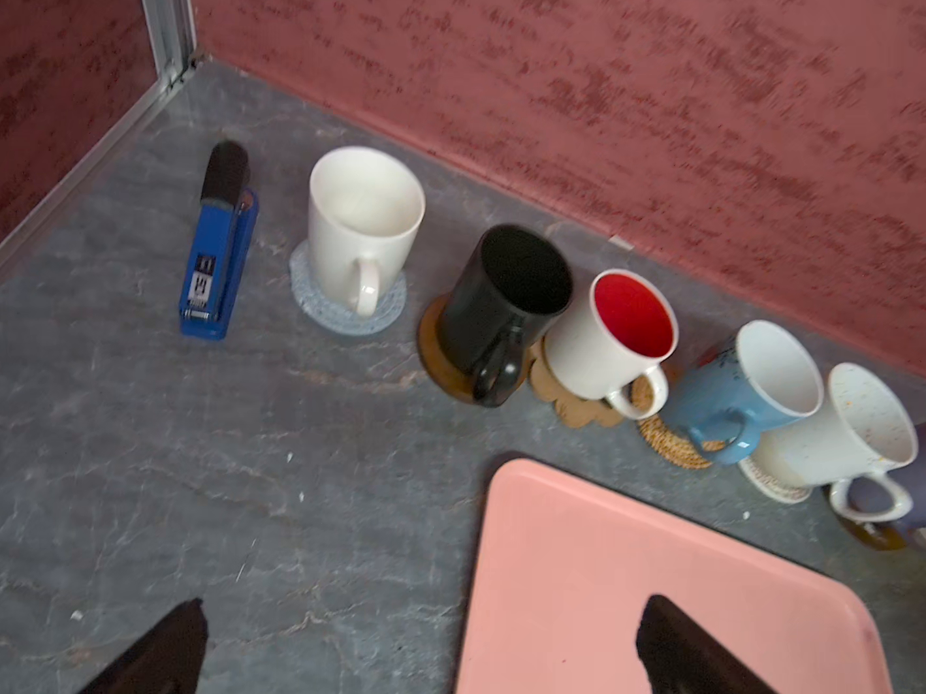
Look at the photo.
distance camera the blue stapler seen at (215, 258)
Write numbers in words.
Answer: thirteen inches
sideways move needed to align with the blue stapler seen at (215, 258)? Write numbers in words.
Answer: six inches to the left
